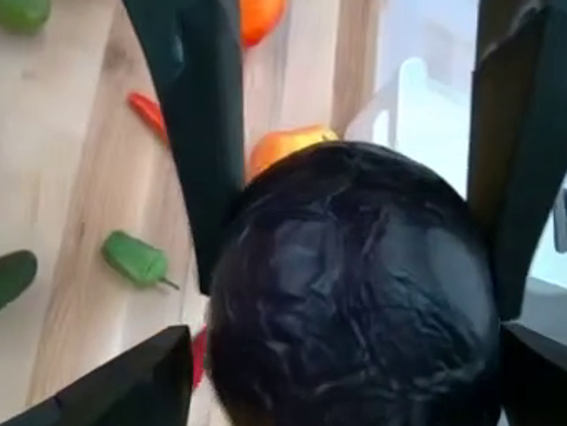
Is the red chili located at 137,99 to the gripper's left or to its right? left
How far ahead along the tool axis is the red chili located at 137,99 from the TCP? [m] 0.271 metres
